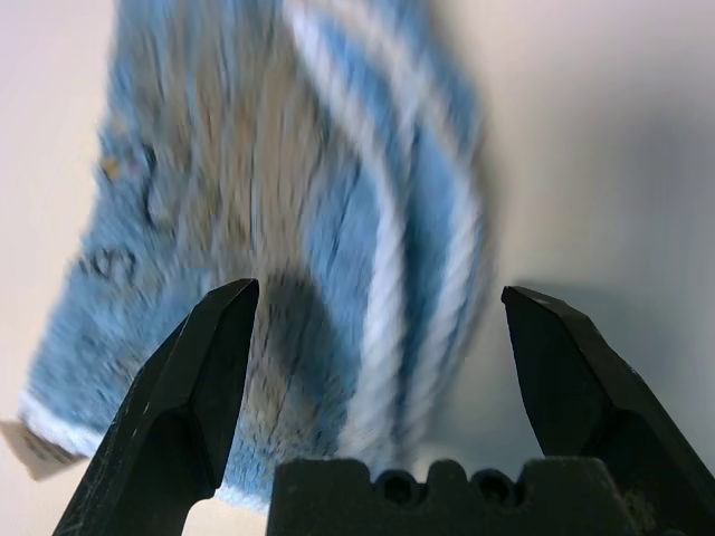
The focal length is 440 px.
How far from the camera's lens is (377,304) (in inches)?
5.00

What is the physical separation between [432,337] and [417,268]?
0.021 meters

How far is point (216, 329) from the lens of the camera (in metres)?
0.091

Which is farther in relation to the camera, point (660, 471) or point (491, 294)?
point (491, 294)

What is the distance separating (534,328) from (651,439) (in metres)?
0.036

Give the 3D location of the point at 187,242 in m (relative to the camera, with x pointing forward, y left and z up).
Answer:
(0.142, 0.053, 0.008)

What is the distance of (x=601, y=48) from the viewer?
0.376ft

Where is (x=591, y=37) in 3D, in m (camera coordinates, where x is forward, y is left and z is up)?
(0.115, -0.064, 0.061)

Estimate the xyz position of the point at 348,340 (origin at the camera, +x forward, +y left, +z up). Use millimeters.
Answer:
(134, 1, -22)

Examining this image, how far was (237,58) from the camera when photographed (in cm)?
13.0

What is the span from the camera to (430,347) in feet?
0.424

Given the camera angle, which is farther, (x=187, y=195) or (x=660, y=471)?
(x=187, y=195)

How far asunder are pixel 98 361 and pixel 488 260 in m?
0.138

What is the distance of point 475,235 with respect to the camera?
12.2 cm

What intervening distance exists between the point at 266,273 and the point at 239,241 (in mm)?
13

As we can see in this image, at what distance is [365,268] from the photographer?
0.420ft

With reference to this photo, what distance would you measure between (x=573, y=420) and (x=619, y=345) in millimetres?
42

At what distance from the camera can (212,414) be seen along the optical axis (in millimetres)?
85

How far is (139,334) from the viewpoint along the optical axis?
15.0cm

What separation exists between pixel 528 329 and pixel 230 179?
0.314 feet

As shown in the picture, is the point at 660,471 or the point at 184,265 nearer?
the point at 660,471
